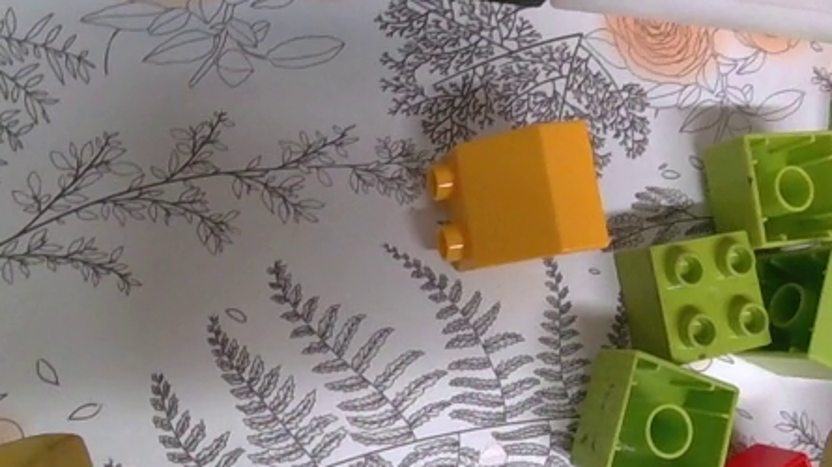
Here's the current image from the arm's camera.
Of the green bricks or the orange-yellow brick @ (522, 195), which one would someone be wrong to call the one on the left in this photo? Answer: the green bricks
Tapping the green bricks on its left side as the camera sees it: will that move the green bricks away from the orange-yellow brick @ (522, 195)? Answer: yes
